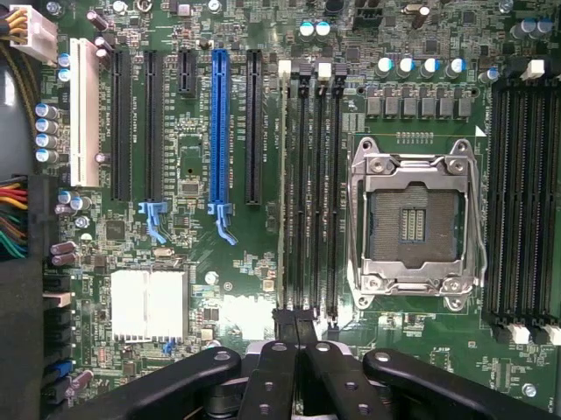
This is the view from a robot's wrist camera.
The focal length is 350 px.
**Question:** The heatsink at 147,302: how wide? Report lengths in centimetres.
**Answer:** 4.5 cm

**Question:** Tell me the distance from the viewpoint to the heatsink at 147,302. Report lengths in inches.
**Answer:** 8.1 in

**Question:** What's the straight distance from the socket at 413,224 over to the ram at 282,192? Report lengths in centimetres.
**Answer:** 8.0 cm

